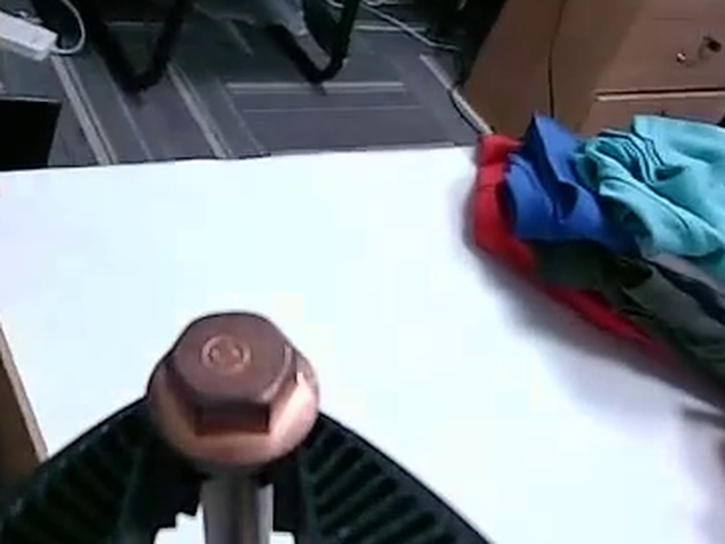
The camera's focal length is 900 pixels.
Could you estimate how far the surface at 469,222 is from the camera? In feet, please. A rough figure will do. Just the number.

2

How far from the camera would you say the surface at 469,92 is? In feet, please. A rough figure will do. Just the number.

7

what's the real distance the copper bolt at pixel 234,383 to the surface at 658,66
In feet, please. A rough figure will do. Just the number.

7

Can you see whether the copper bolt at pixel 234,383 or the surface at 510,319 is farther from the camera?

surface at 510,319

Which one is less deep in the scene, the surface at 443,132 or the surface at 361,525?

surface at 361,525

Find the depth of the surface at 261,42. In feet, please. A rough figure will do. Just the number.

7

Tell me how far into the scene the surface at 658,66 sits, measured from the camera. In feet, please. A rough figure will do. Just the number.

7

